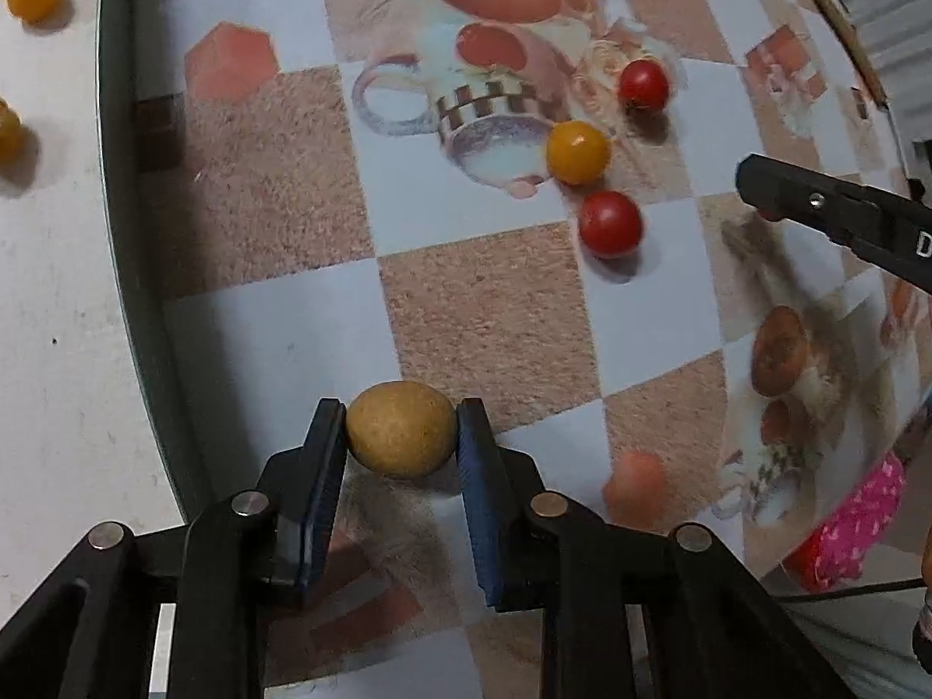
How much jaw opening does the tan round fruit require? approximately 2.6 centimetres
